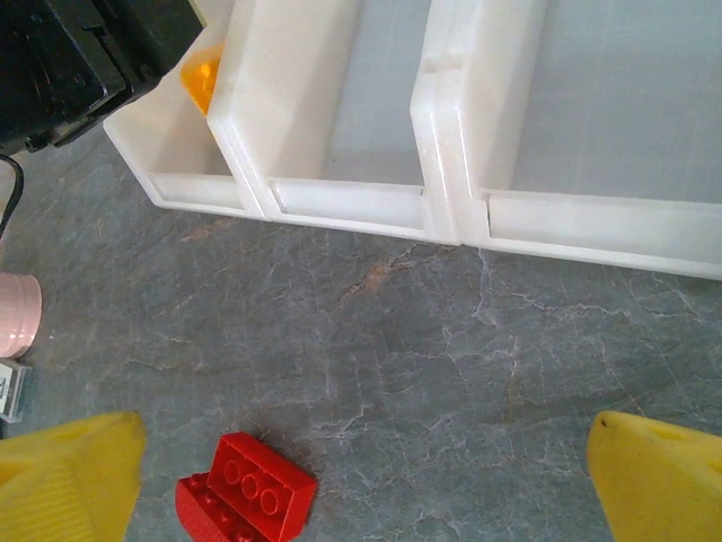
Q1. Which side should I shove the red brick near 246,495 from, right or left, so it slides out of the frame across the closer side edge?
A1. right

Q2. Should the camera pan right to bring the red brick near 246,495 to the centre of the shot?
A2. no

